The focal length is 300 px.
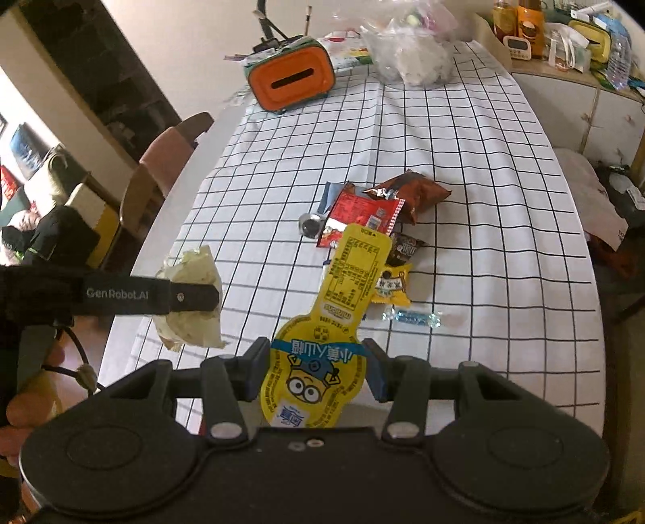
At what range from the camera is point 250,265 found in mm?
434

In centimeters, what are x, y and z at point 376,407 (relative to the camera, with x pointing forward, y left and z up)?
(27.9, -6.0, -13.6)

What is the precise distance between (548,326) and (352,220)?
273mm

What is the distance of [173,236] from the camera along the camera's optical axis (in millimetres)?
529

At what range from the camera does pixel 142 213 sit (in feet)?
2.28

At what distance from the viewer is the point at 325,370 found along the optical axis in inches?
5.14

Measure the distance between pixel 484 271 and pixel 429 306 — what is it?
84 mm

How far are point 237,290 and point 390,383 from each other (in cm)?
35.5

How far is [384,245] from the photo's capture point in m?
0.13

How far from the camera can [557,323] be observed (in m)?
0.26

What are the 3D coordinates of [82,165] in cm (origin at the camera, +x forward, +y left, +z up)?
(144.9, 158.0, 72.9)

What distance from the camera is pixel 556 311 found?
26.8cm

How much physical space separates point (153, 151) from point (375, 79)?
62.2 centimetres

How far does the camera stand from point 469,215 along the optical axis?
0.37m

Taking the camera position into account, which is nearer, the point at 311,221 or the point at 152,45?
the point at 311,221

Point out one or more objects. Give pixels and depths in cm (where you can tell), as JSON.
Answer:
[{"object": "clear-wrapped candy", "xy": [411, 317]}, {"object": "yellow Minion pouch", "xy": [323, 335], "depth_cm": 13.3}, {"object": "small yellow packet", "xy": [391, 288], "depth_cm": 33.1}, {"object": "orange-fronted box", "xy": [292, 79], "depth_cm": 55.5}, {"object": "brown bag", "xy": [415, 190], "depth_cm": 35.1}, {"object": "clear plastic bag", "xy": [411, 53]}]

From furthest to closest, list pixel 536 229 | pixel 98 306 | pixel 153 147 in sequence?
pixel 153 147
pixel 536 229
pixel 98 306

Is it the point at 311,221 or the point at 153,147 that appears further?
the point at 153,147
